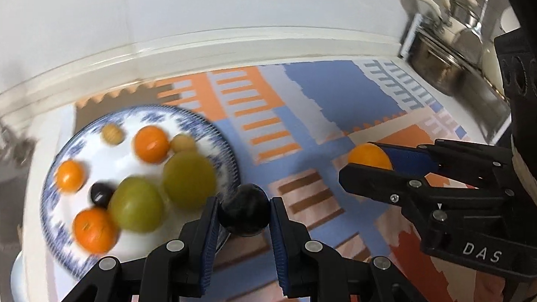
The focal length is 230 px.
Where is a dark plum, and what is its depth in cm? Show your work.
Pixel: (244, 209)
Endpoints: (224, 227), (267, 196)
Span in the image = √((267 − 224)² + (227 − 196)²) = 53 px
Physical span ≈ 2.7 cm
Depth = focal length × physical span / span in the image = 230 × 2.7 / 53 = 11.7 cm
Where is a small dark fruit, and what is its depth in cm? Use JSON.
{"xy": [100, 193], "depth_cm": 17.0}
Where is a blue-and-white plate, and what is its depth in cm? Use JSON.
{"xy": [187, 118], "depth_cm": 26.0}
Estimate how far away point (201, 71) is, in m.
0.35
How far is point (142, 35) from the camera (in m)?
0.29
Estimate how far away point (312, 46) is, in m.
0.42
